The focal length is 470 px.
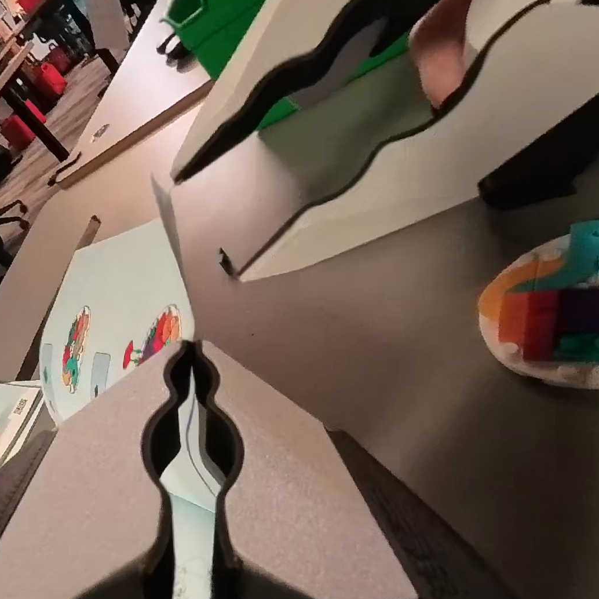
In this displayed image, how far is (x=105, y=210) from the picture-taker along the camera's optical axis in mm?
478

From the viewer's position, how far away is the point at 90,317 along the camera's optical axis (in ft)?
0.702

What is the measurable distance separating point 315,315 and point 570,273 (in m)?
0.097

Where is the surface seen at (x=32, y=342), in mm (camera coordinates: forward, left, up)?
(371, 234, -36)

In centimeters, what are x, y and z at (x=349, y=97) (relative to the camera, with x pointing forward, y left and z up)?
(36.2, -2.6, 12.9)

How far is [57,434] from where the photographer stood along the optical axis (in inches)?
3.27

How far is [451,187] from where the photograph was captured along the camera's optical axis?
0.136 meters

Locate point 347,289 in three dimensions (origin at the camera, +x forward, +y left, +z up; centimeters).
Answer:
(24.0, -2.0, 0.2)

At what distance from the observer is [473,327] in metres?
0.195

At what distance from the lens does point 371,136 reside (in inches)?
12.50

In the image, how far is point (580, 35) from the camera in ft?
0.447

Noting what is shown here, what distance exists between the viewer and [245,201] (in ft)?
1.125

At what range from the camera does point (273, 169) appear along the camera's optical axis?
35.2 cm
